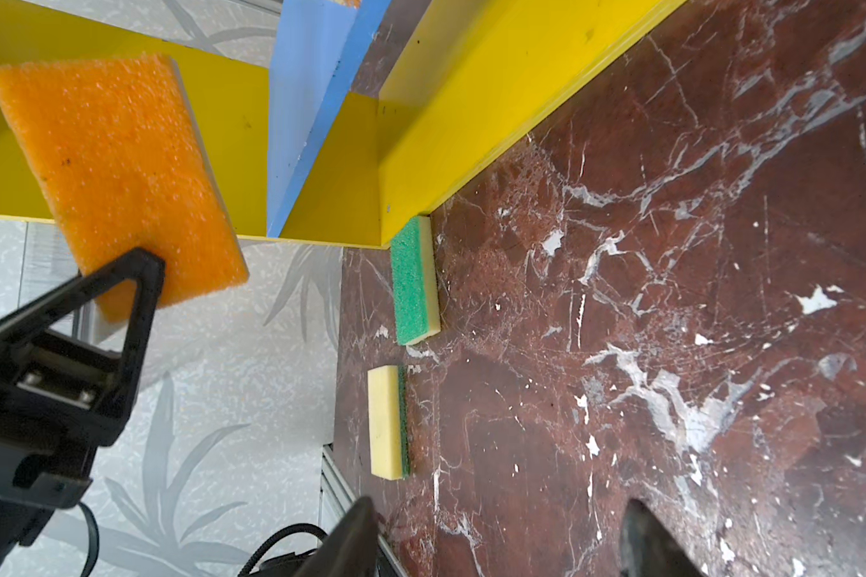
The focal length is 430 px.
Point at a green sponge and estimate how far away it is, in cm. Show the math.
Location: (416, 306)
Edges: (408, 222), (419, 341)
Span in the image = sqrt((419 - 408)**2 + (341 - 222)**2) = 120 px
True span ~ 11.9 cm
Distance from the camera = focal length * true span / span in the image = 430 * 11.9 / 120 = 42.6 cm
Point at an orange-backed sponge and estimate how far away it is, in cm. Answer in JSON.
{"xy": [97, 117], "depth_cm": 20.7}
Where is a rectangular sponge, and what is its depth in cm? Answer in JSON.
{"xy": [387, 393], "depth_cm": 49.3}
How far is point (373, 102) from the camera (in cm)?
59.2
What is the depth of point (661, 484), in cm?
22.0
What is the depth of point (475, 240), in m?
0.385
